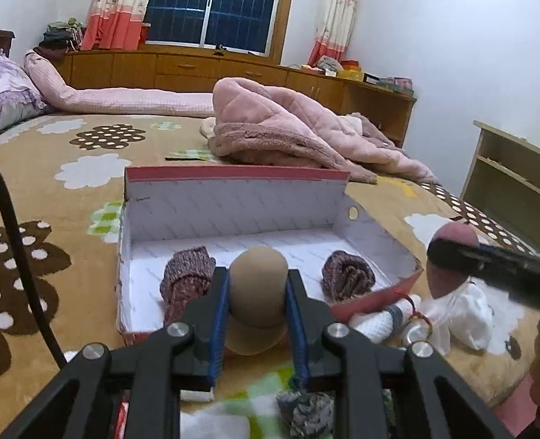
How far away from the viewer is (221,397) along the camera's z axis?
0.542 feet

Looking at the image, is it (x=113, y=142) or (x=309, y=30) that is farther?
(x=309, y=30)

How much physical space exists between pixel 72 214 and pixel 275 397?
0.34m

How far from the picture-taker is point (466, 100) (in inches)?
54.26

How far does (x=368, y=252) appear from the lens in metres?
0.34

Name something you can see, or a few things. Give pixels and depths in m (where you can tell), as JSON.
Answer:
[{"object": "red shoebox", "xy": [229, 208], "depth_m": 0.320}, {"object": "pink blanket", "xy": [288, 130], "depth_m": 0.544}, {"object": "patterned sock", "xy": [306, 418], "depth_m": 0.134}, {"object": "tan foam ball", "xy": [259, 290], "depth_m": 0.109}, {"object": "shelf", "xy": [512, 175]}]

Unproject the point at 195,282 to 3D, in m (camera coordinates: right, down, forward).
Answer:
(-0.054, 0.046, 0.195)

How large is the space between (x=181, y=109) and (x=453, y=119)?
5.569 ft

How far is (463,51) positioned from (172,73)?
2.24m

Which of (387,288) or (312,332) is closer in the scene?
(312,332)

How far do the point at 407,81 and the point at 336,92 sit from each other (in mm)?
680

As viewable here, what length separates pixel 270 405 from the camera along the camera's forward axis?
0.17 meters

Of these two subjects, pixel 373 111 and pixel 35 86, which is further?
pixel 373 111

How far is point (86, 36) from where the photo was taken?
1.63 meters

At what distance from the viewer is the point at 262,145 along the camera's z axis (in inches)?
21.33

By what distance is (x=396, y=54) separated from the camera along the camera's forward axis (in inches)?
76.06

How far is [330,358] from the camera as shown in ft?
0.24

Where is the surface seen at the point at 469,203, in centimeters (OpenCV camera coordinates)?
(106.0, -7.1, 120.5)
